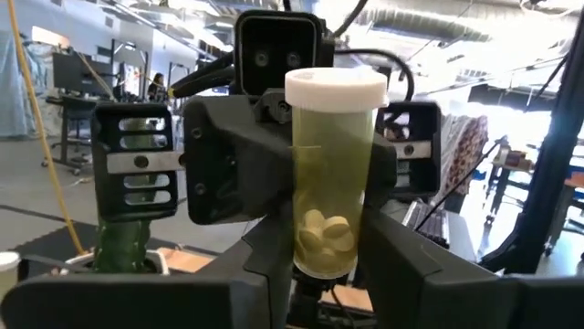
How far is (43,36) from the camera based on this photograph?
13.209 ft

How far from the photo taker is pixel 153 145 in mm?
153

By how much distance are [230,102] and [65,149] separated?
467.6 cm

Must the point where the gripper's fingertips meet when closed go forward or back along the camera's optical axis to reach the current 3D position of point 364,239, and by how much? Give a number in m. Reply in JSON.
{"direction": "back", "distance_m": 0.019}

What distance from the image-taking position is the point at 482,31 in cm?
366.1

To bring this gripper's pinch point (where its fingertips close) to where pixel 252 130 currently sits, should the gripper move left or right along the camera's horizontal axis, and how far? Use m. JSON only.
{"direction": "left", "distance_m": 0.026}

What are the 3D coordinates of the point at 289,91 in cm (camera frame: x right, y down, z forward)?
(-0.1, -1.9, 7.6)

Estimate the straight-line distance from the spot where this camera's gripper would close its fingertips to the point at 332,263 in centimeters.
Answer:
2.1

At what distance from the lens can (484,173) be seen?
4629 mm

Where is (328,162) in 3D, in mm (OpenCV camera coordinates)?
(9, -1, 79)

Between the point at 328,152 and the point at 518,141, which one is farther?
the point at 518,141

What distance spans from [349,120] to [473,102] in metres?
5.606

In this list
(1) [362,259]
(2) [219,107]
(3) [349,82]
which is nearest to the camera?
(3) [349,82]

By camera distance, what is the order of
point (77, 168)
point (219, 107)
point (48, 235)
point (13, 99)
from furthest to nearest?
point (13, 99)
point (77, 168)
point (48, 235)
point (219, 107)

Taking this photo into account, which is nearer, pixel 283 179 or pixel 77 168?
pixel 283 179

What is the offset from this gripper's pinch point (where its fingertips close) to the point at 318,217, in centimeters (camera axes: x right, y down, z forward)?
(-0.3, -0.4, -2.2)

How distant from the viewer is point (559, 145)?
1.549ft

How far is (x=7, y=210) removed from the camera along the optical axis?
97.35 inches

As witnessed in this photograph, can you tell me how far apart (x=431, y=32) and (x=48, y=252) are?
4544 millimetres

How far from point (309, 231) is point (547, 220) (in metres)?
0.585

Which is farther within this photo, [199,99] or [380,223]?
[199,99]

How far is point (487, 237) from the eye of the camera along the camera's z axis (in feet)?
11.491

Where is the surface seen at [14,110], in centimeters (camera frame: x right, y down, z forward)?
(-390.1, -79.4, 407.1)

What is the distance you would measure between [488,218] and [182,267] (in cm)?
460.3

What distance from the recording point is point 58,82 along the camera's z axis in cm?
356.0

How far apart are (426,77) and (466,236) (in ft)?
14.534

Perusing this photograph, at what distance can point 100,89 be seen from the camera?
3.858 meters
